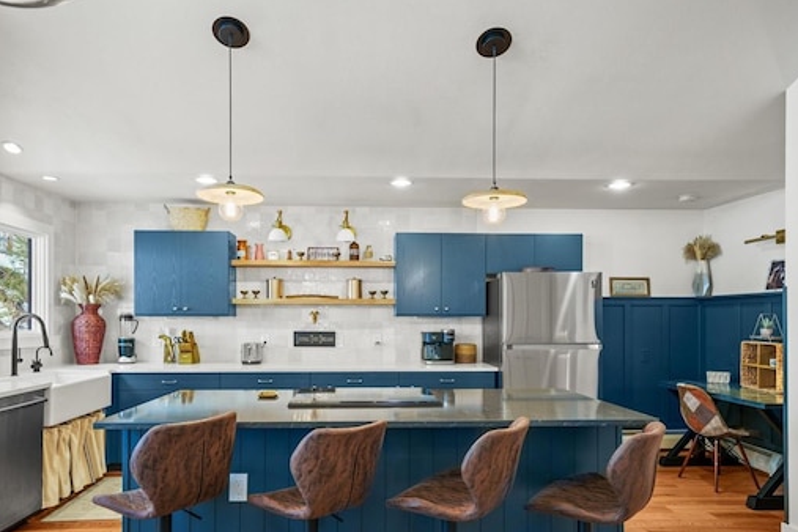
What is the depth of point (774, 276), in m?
4.504
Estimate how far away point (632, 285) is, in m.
5.340
